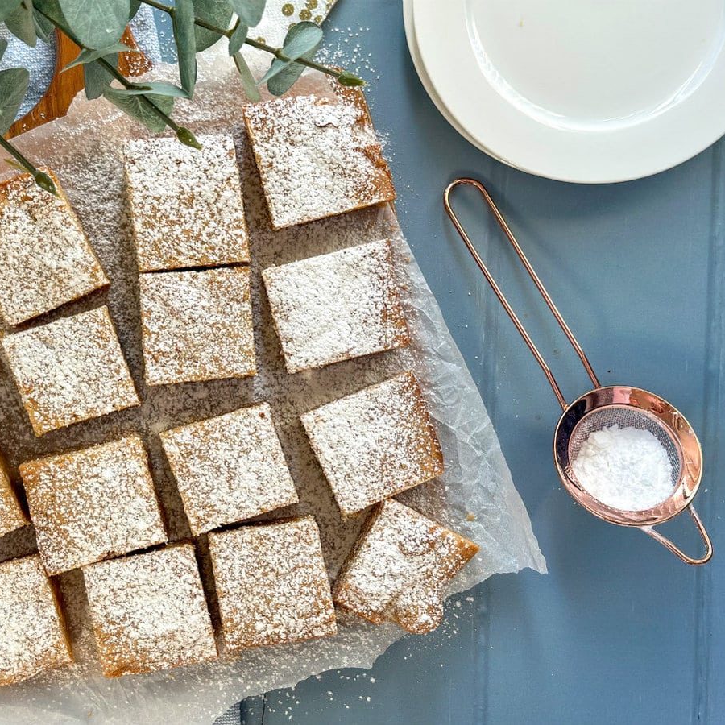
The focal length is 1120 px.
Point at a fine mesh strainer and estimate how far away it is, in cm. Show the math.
Position in the image: (606, 414)
Edge pixels: (446, 188), (705, 561)
Size in the image = sqrt((705 - 446)^2 + (561 - 188)^2) = 454 px
Physical size: about 22.7 cm
Distance = focal length * physical size / size in the image = 1120 * 22.7 / 454 = 56.0 cm
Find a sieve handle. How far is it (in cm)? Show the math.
Position in the image: (532, 277)
Edge pixels: (455, 180), (594, 386)
Size in the image = sqrt((594 - 455)^2 + (386 - 180)^2) = 249 px
Physical size: about 12.4 cm
Distance = focal length * physical size / size in the image = 1120 * 12.4 / 249 = 55.8 cm
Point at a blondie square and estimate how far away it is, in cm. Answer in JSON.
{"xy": [25, 246], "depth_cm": 53.0}
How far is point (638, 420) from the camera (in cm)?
56.6
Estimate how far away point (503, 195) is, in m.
0.570
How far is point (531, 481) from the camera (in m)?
0.579
